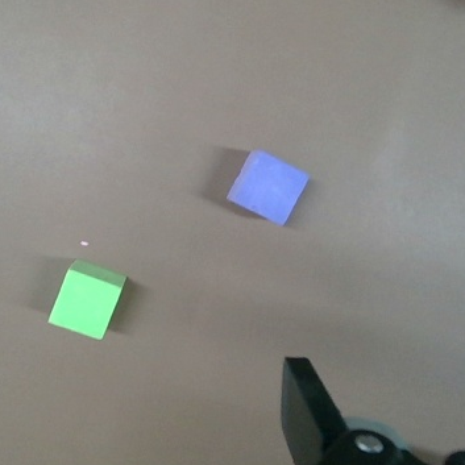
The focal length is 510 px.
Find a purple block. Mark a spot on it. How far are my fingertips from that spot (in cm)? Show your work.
Where the fingertips would meet: at (132, 383), depth ≈ 16.4 cm
Purple block: at (268, 187), depth ≈ 52.2 cm
Forward = object depth - fingertip depth = 52.2 - 16.4 = 35.8 cm
Right of the fingertips ≈ 11.6 cm
Down from the fingertips ≈ -6.5 cm
Straight-line distance = √(forward² + right² + down²) = √(35.8² + 11.6² + (-6.5)²) = 38.2 cm
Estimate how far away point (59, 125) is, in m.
0.581
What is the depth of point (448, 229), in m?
0.585
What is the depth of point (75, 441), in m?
0.595
